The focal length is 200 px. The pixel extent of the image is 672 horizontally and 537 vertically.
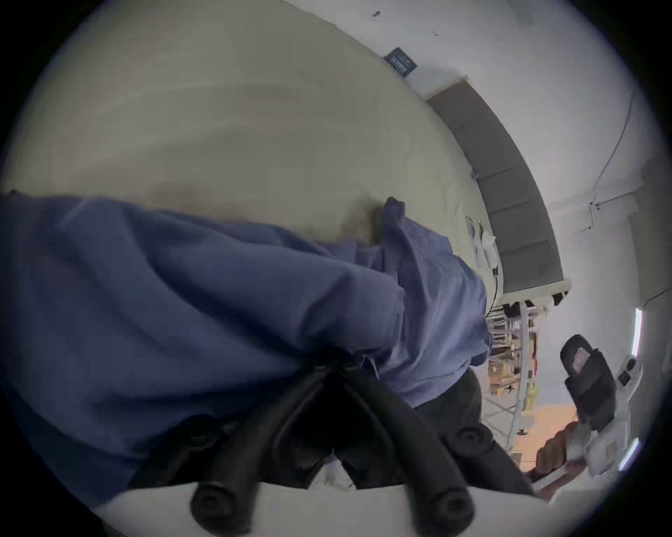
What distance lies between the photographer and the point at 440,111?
0.734m

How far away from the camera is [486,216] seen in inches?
23.81

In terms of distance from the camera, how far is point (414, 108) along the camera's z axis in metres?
0.415

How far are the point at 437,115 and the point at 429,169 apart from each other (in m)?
0.832

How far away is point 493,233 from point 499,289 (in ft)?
0.730

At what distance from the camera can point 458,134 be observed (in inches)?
26.87

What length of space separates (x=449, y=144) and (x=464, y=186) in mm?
218

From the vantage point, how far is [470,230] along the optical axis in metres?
0.435

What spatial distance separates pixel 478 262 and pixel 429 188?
0.309 m

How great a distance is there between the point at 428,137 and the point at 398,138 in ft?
0.827

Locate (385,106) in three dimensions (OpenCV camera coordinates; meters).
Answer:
(0.081, -0.270, 0.248)

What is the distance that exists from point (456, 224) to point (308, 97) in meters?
0.335

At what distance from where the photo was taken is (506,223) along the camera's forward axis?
22.62 inches

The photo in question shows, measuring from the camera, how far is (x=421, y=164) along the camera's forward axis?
0.269 m

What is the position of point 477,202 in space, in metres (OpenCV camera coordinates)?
(0.512, -0.245, 0.577)

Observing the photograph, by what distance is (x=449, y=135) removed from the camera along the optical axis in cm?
64.3

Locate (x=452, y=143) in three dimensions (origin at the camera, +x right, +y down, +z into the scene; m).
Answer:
(0.470, -0.512, 0.610)

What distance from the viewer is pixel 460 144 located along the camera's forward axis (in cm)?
68.3
